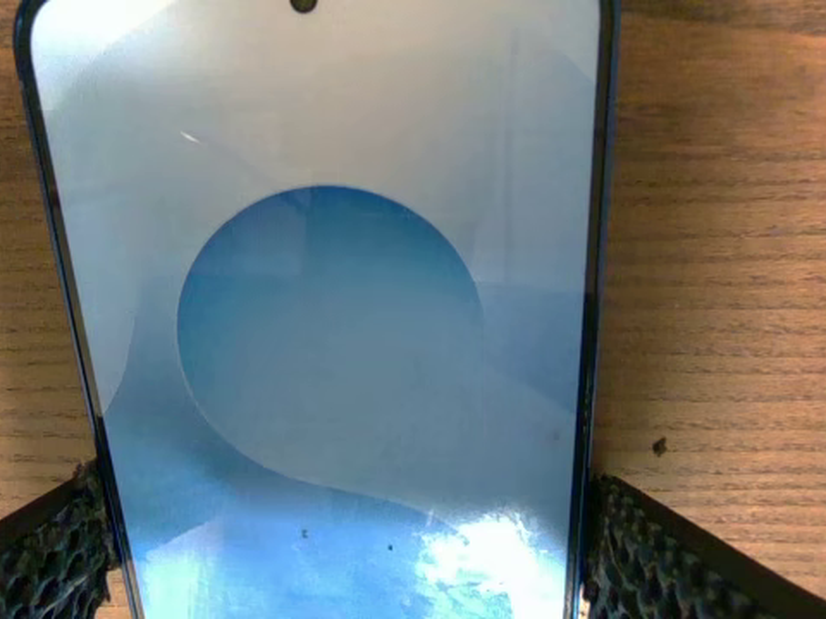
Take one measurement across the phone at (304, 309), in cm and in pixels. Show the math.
Physical size ≈ 7.8 cm
Endpoints: (69, 309), (597, 309)
Size in the image = 597 − 69 = 528 px
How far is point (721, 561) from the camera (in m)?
0.066
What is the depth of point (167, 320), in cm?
8.1
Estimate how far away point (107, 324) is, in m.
0.082
